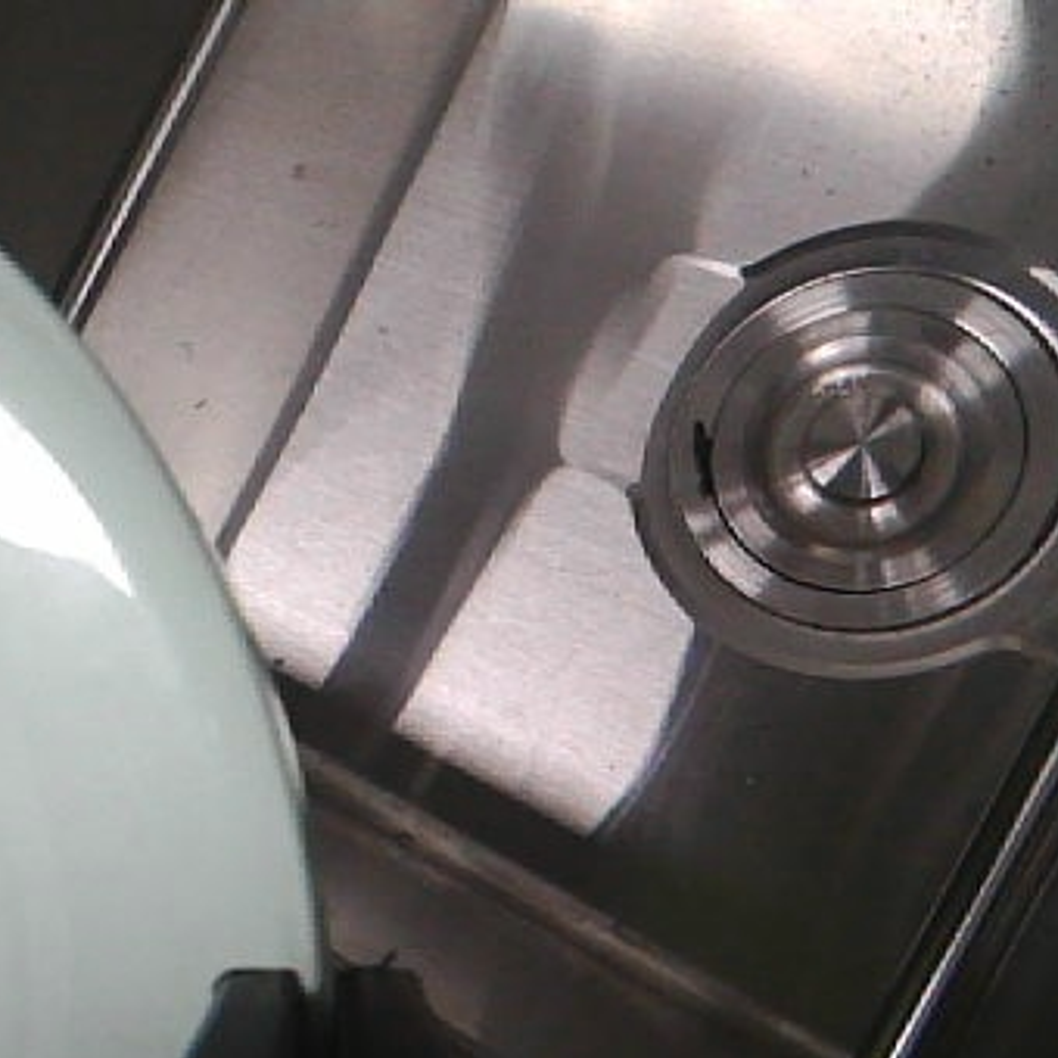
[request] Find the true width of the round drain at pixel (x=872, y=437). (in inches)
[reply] 4.4 inches
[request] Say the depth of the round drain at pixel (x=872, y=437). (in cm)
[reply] 44.1 centimetres
